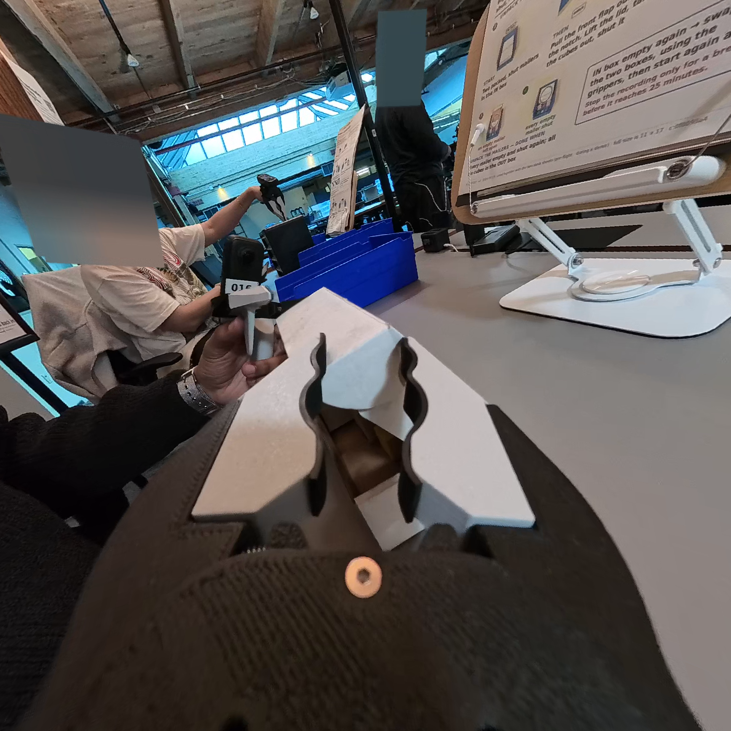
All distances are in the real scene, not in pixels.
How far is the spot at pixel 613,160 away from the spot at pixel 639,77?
Roughly 5.2 cm in a straight line.
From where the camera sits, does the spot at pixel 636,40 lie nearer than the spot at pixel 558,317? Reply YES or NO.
YES
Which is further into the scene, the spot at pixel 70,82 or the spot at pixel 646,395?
The spot at pixel 70,82 is further.
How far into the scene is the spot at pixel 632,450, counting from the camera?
I'd estimate 20.1 cm.
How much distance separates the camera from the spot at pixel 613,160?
About 24.4 cm.
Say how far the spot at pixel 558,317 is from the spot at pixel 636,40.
It's about 23.0 cm.
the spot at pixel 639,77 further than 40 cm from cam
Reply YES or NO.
NO
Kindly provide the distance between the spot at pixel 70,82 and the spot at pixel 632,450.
Best guess: 615.9 cm.
